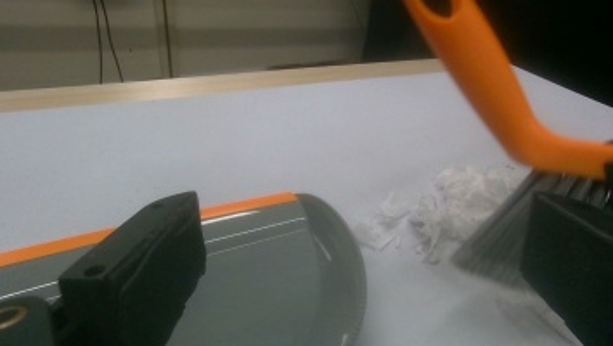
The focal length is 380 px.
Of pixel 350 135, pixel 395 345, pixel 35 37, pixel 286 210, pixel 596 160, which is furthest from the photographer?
pixel 35 37

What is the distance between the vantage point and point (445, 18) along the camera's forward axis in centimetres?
15.5

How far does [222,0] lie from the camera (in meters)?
1.433

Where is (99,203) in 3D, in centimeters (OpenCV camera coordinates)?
(-13.5, 2.0, 25.1)

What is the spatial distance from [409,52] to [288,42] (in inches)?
20.51

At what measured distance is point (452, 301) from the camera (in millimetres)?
213

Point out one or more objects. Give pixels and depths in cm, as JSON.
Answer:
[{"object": "dustpan", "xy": [255, 289], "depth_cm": 20.5}]

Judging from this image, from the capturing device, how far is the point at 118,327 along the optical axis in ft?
0.200

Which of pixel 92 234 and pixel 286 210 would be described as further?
pixel 286 210

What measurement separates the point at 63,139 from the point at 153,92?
14.7 cm

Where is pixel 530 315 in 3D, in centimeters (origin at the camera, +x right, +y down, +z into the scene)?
(13.1, 8.4, 21.0)

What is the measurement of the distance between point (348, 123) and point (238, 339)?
257mm

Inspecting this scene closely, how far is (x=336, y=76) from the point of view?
21.93 inches

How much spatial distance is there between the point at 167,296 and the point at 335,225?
15.6cm

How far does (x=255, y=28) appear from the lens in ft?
5.101

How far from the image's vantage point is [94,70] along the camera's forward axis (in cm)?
127.5

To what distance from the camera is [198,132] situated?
339 millimetres

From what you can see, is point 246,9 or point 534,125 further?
point 246,9
